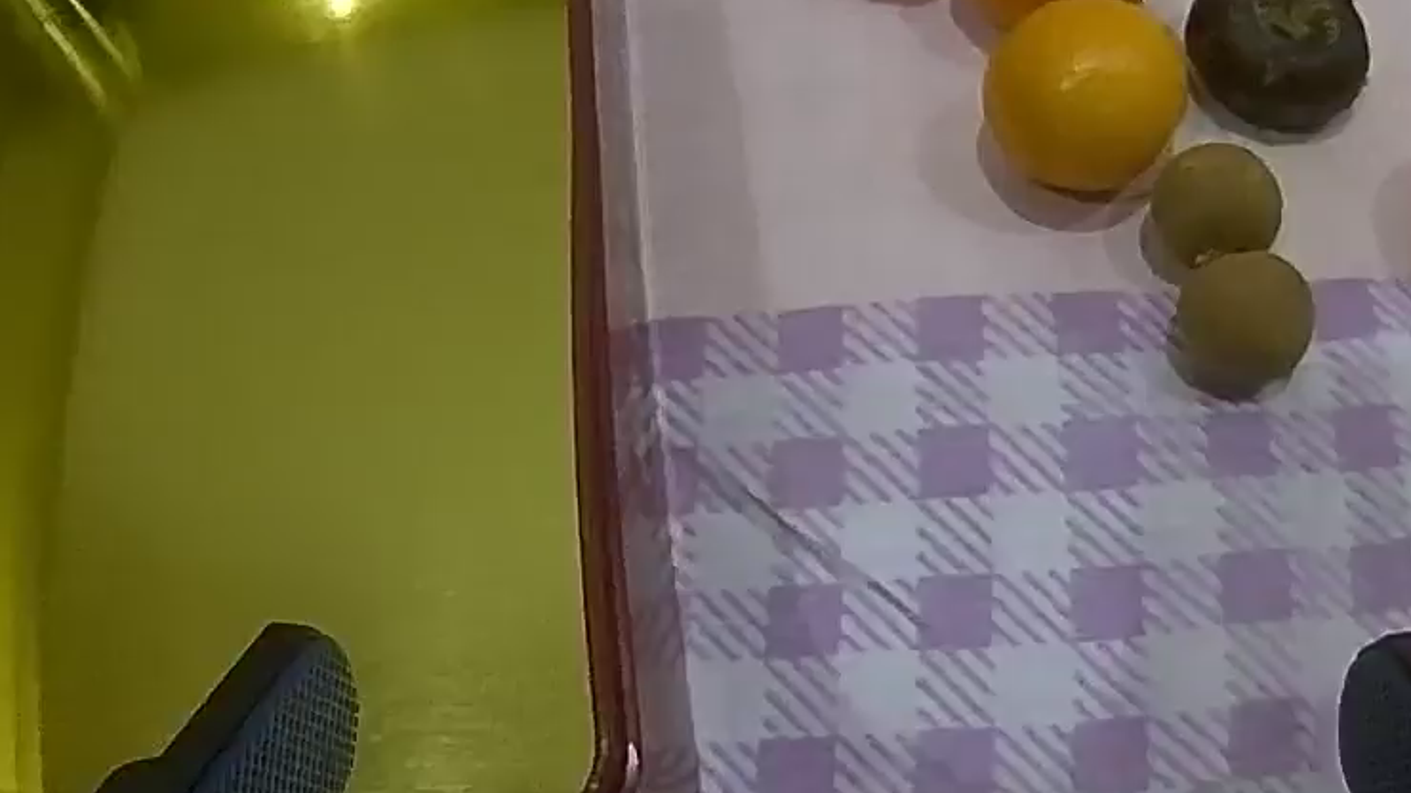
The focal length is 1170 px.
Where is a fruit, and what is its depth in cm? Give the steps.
Position in the image: (1087, 82)
Edge pixels: (984, 95), (1185, 95)
Apparent span = 1185 − 984 = 201 px
Actual span ≈ 3.6 cm
Depth = focal length × actual span ÷ apparent span = 1170 × 3.6 ÷ 201 = 21.0 cm
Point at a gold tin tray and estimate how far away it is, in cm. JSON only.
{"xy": [208, 315], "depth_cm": 21.7}
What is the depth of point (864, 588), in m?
0.19
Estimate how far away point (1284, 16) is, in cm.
21.2
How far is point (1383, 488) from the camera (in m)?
0.19
